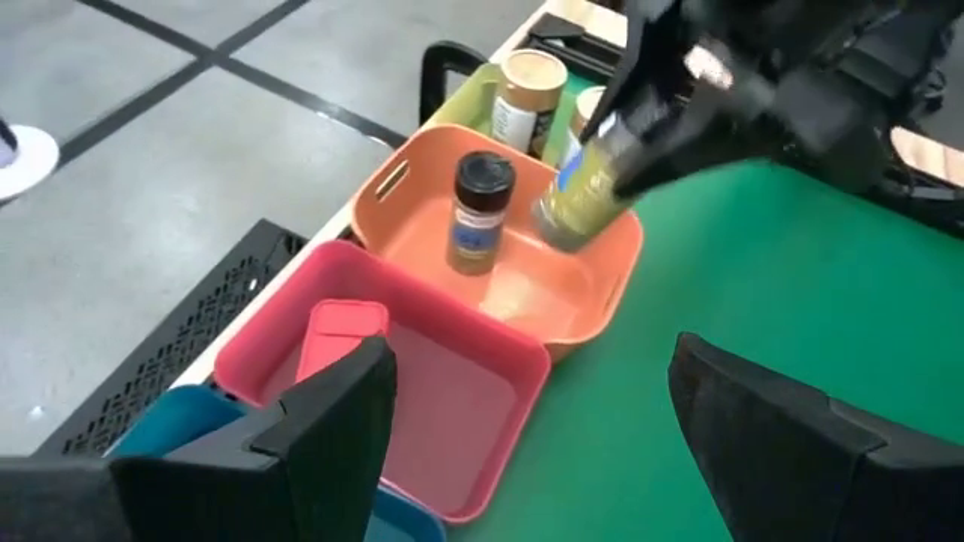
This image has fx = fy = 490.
**Shift the hand to face the pink bin at column 473, row 368: how much over and up or down (metres)? Answer in a sentence.**
It needs 0.021 meters to the left and 0.144 meters down.

**Would the gripper have to move left or right to meet the orange bin at column 550, row 291? Answer in a sentence.**
That's right.

**If the hand keeps moving straight where it points, how far until the fingertips are level with the orange bin at column 550, row 291 (metres)? Tell me briefly.**
Around 0.306 meters forward.

